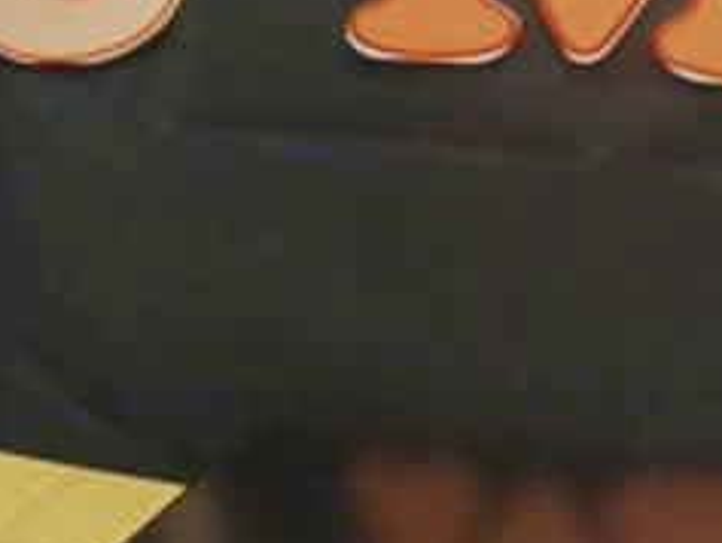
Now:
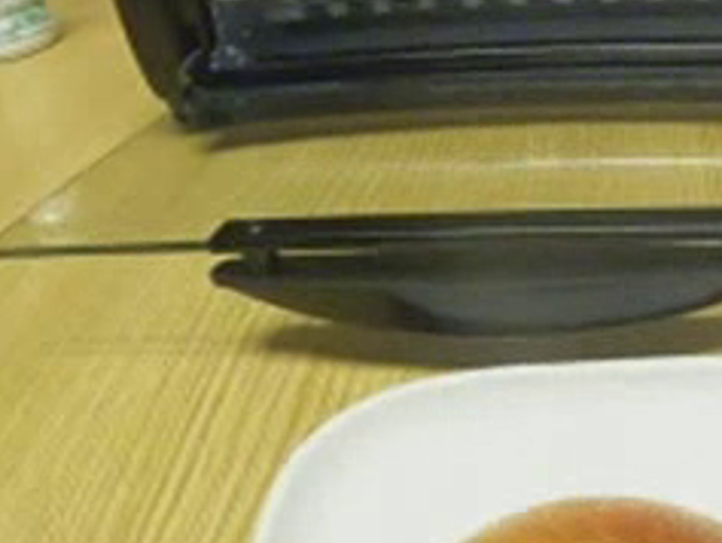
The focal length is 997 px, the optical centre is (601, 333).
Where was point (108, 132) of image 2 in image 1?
out of view
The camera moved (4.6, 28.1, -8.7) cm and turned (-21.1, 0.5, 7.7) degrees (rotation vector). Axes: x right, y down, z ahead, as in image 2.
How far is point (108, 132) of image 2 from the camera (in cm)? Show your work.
Match in image 1: out of view, so can't triangulate
Depth: about 42.5 cm
